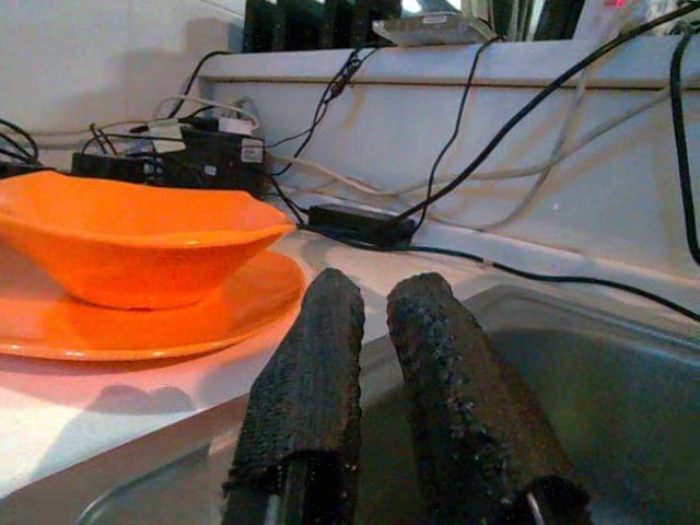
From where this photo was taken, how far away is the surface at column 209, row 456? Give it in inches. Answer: 6.2
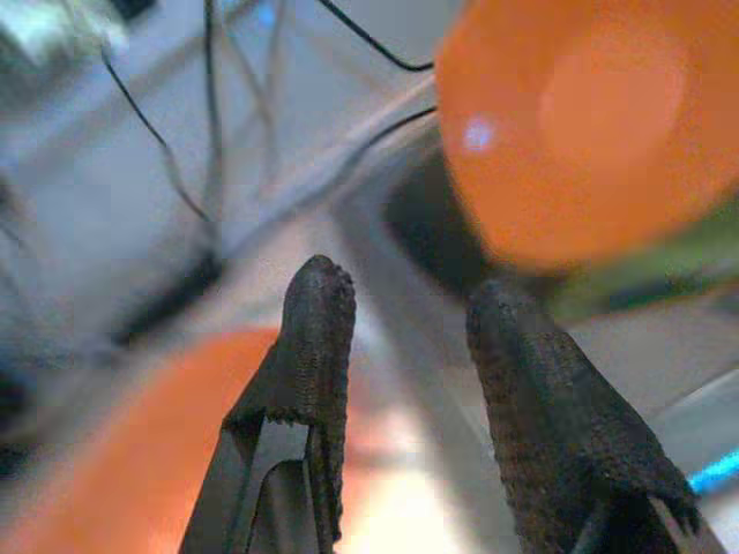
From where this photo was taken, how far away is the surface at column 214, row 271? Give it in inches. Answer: 19.4
